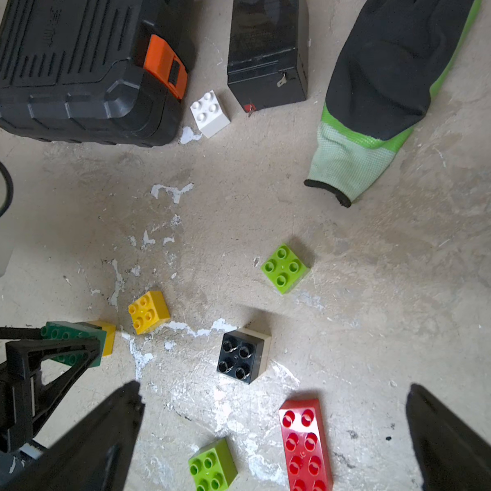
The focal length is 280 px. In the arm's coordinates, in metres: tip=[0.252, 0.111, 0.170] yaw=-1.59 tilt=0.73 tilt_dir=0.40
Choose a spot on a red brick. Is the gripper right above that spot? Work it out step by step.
Red brick: at (305, 446)
Where the gripper would land: (330, 341)
Gap right in the image ≈ -0.020 m
Gap up in the image ≈ -0.072 m
Image right, in the arm's axes = (cos(yaw), sin(yaw)) = (cos(-1.59), sin(-1.59)) = (-0.019, -1.000)
Image up, in the arm's axes = (-sin(yaw), cos(yaw)) = (1.000, -0.019)
Move = gap right × image right + gap up × image up = -0.020 × (-0.019, -1.000) + (-0.072) × (1.000, -0.019) = (-0.072, 0.021) m
New position = tip + move = (0.252, 0.111) + (-0.072, 0.021) = (0.180, 0.132) m
Length of the move = √((-0.072)² + 0.021²) = 0.075 m
Lined up (within 0.02 m)? 0.075 ≥ 0.02, so no
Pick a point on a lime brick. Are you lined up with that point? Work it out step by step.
Lime brick: at (212, 465)
Where the gripper would land: (330, 341)
Gap right in the image ≈ -0.103 m
Gap up in the image ≈ -0.100 m
Image right, in the arm's axes = (cos(yaw), sin(yaw)) = (cos(-1.59), sin(-1.59)) = (-0.019, -1.000)
Image up, in the arm's axes = (-sin(yaw), cos(yaw)) = (1.000, -0.019)
Move = gap right × image right + gap up × image up = -0.103 × (-0.019, -1.000) + (-0.100) × (1.000, -0.019) = (-0.098, 0.105) m
New position = tip + move = (0.252, 0.111) + (-0.098, 0.105) = (0.154, 0.216) m
Length of the move = √((-0.098)² + 0.105²) = 0.144 m
Lined up (within 0.02 m)? 0.144 ≥ 0.02, so no
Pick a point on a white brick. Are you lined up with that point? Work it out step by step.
White brick: at (210, 113)
Where the gripper would land: (330, 341)
Gap right in the image ≈ -0.117 m
Gap up in the image ≈ 0.220 m
Image right, in the arm's axes = (cos(yaw), sin(yaw)) = (cos(-1.59), sin(-1.59)) = (-0.019, -1.000)
Image up, in the arm's axes = (-sin(yaw), cos(yaw)) = (1.000, -0.019)
Move = gap right × image right + gap up × image up = -0.117 × (-0.019, -1.000) + 0.220 × (1.000, -0.019) = (0.222, 0.113) m
New position = tip + move = (0.252, 0.111) + (0.222, 0.113) = (0.474, 0.224) m
Length of the move = √(0.222² + 0.113²) = 0.249 m
Lined up (within 0.02 m)? 0.249 ≥ 0.02, so no
